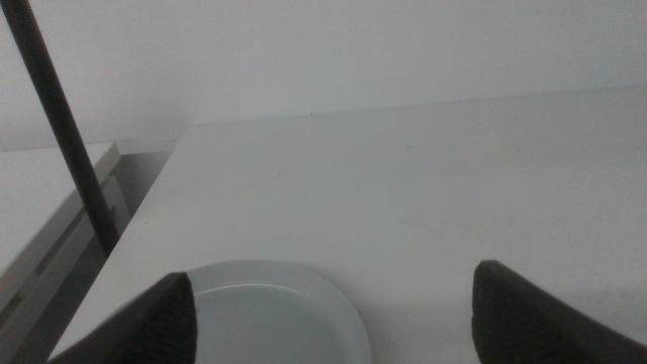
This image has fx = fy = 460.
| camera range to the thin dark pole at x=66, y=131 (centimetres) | 38 |
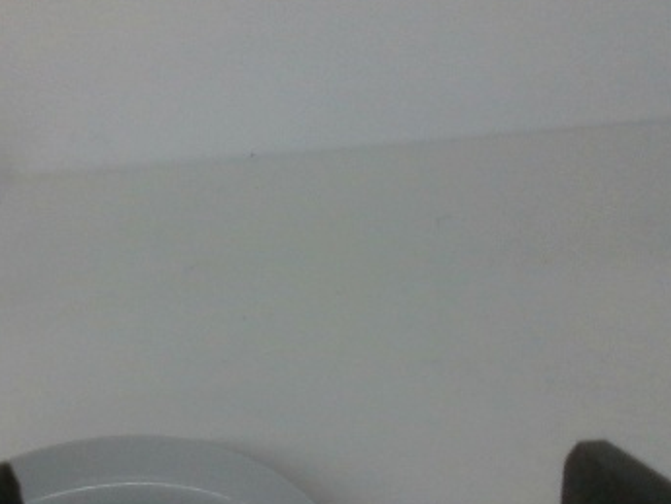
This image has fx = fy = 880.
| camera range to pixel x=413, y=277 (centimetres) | 47 |
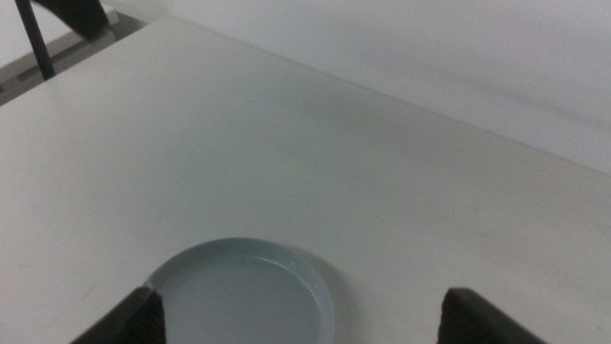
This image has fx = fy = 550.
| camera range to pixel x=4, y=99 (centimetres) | 84 |
